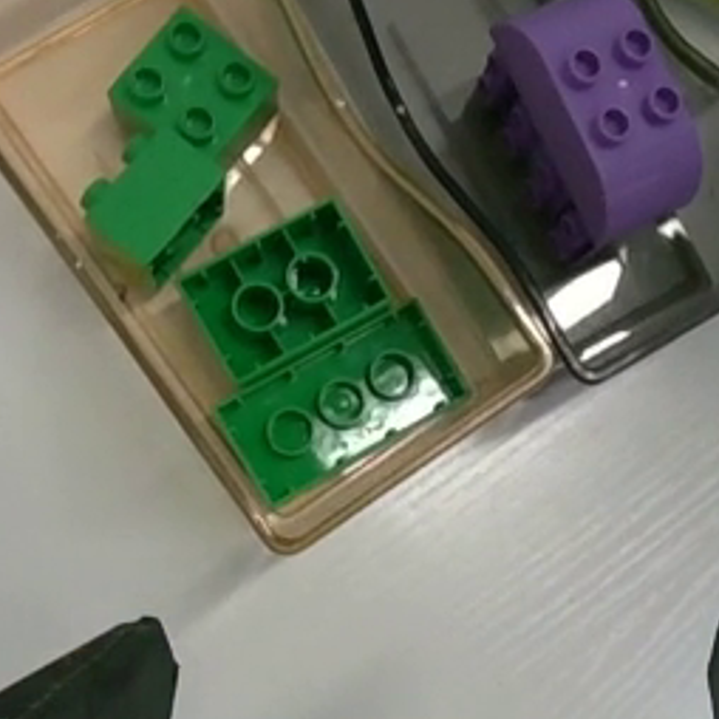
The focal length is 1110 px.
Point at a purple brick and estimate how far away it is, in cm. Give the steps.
Pixel: (598, 100)
Endpoints: (540, 10), (646, 226)
Size in pixels = sqrt((646 - 540)**2 + (226 - 10)**2) = 241 px
Physical size ~ 6.0 cm
Distance = focal length * physical size / size in pixels = 1110 * 6.0 / 241 = 27.6 cm
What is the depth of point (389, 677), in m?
0.312
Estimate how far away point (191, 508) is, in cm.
30.3
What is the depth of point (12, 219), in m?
0.296
